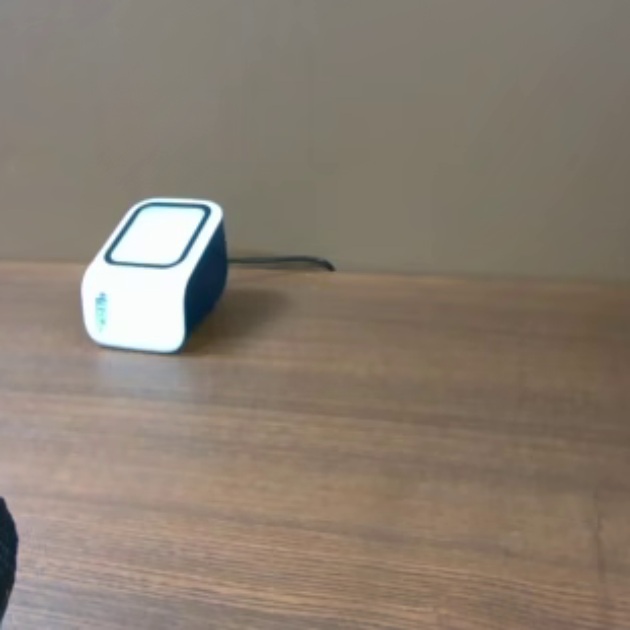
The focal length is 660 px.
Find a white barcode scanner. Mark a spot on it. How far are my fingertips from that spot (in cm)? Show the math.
Where the fingertips would meet: at (331, 536), depth ≈ 9.5 cm
White barcode scanner: at (156, 274), depth ≈ 49.9 cm
Ahead = object depth - fingertip depth = 49.9 - 9.5 = 40.4 cm
Right of the fingertips ≈ -13.3 cm
Down from the fingertips ≈ -5.1 cm
Total distance = sqrt(ahead^2 + right^2 + down^2) = sqrt(40.4^2 + (-13.3)^2 + (-5.1)^2) = 42.8 cm
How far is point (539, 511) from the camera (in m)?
0.345
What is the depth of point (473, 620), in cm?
28.8
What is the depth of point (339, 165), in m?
0.597
